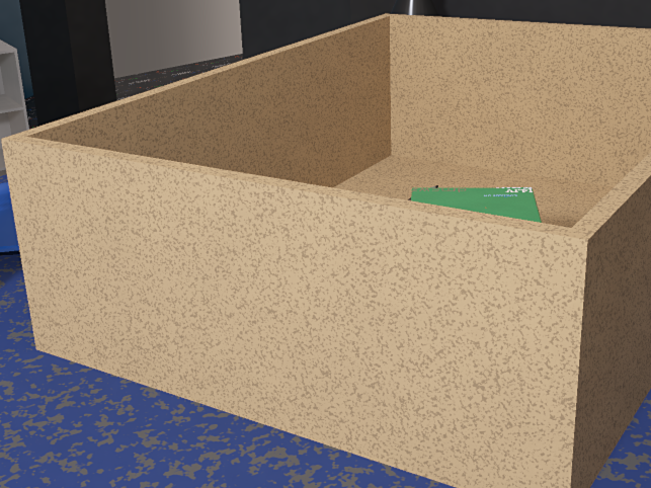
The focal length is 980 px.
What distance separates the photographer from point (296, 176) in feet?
2.341

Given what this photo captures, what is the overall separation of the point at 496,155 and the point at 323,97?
0.153 meters

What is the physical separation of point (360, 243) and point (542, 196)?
364 mm

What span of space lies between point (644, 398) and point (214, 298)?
209 millimetres

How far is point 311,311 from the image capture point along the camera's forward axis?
419 millimetres

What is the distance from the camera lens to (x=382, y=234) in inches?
15.16

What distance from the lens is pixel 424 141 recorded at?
0.812m

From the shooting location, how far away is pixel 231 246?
0.431 m

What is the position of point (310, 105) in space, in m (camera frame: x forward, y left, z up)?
(0.713, 0.011, 0.101)

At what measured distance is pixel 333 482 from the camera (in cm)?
41.5

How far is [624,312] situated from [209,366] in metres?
0.191

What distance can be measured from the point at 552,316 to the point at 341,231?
0.091 m

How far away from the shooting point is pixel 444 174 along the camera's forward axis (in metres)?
0.781

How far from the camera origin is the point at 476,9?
93.9 cm

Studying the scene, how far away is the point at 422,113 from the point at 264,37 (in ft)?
5.083

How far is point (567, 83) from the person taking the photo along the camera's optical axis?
731mm

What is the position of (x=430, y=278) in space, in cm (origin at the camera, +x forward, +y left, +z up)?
(38.0, -4.1, -1.4)

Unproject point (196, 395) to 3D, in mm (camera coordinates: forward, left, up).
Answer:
(477, 63, -74)
